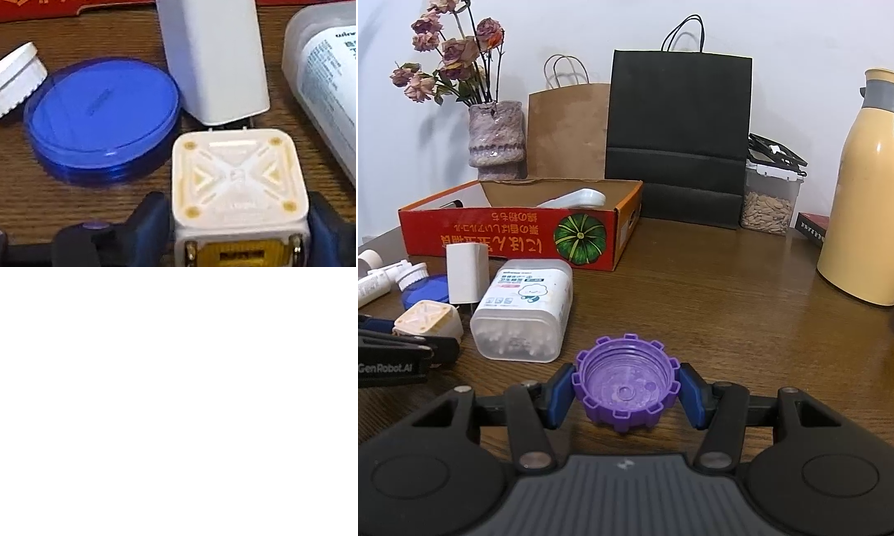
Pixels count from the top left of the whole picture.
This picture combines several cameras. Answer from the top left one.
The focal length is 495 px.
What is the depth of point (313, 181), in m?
0.187
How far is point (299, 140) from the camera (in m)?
0.206
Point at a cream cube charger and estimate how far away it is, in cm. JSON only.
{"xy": [237, 209], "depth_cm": 13.2}
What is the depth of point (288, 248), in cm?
13.4
